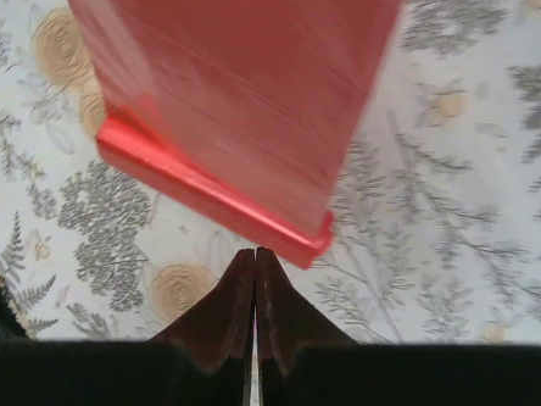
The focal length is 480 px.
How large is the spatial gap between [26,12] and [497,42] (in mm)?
232

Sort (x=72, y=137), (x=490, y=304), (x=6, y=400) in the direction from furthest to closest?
(x=72, y=137) → (x=490, y=304) → (x=6, y=400)

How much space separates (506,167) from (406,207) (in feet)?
0.148

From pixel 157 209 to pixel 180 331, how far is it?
0.175 m

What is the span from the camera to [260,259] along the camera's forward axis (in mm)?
134

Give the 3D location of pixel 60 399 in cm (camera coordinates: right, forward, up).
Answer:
(-1.4, 3.2, -1.3)

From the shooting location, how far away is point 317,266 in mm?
238

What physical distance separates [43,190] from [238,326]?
221mm

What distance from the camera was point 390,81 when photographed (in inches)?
8.32

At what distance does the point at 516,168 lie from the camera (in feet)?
0.677

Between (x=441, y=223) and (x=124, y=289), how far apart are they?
0.172 meters

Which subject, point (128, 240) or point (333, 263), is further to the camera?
point (128, 240)

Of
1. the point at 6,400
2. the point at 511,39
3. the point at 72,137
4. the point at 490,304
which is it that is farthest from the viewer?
the point at 72,137

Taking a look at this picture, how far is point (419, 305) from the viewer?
0.751 feet

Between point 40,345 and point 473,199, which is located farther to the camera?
point 473,199

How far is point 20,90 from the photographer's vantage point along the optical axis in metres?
0.259

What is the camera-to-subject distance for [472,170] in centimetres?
21.1

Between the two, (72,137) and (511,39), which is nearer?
(511,39)

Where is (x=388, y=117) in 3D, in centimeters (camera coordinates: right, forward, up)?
(5.2, 21.5, 3.8)

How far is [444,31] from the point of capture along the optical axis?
0.663 ft

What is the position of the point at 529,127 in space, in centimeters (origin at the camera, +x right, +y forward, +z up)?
(10.9, 20.2, 3.2)

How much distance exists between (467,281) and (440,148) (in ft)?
0.205

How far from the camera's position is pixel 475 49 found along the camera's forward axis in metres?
0.200
